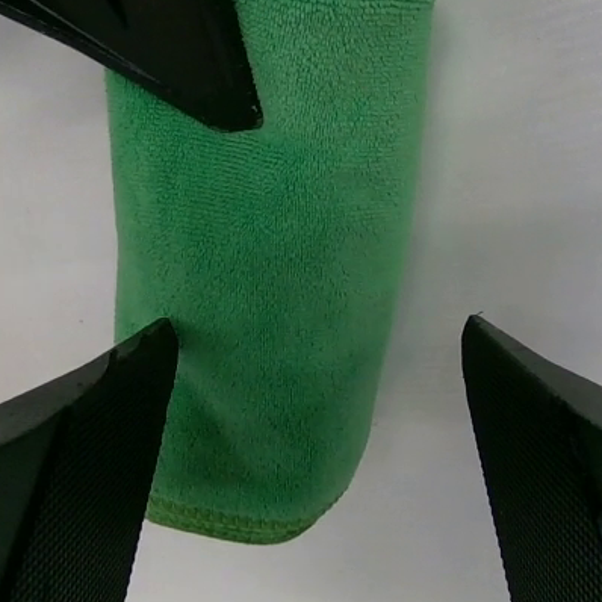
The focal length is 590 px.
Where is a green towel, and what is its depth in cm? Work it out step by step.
Position in the image: (263, 236)
Edges: (118, 233), (402, 265)
Apparent size = sqrt((402 - 118)**2 + (265 - 233)**2) = 286 px
True size ~ 7.6 cm
Distance = focal length * true size / apparent size = 590 * 7.6 / 286 = 15.7 cm
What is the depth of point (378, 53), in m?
0.135
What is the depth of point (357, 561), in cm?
24.9
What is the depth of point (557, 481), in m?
0.089
